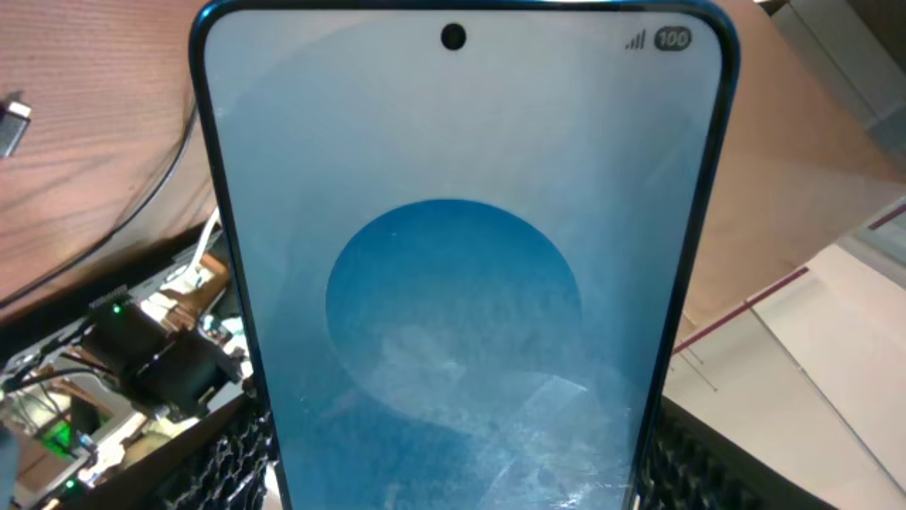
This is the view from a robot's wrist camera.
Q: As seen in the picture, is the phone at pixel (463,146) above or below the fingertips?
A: above
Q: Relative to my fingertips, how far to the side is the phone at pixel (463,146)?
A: 0.2 cm to the right
